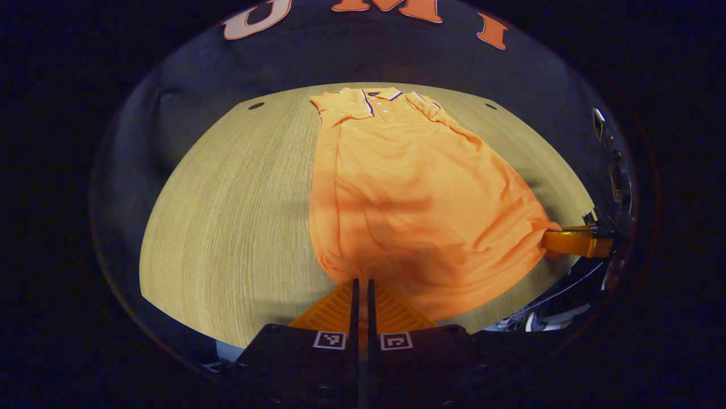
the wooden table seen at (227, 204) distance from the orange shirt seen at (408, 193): 0.230 m
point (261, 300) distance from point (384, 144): 0.268 m
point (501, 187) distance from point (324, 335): 0.271 m
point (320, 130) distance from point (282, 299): 0.279 m
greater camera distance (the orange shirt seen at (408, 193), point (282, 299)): the orange shirt seen at (408, 193)
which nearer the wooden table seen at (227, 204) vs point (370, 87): the wooden table seen at (227, 204)
